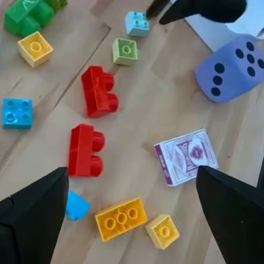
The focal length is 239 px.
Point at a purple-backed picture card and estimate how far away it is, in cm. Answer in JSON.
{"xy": [186, 155], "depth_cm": 35.5}
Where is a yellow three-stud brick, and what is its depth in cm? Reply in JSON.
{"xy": [122, 218], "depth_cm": 29.7}
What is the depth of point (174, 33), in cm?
43.1
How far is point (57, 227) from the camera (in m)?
0.09
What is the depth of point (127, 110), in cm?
35.6
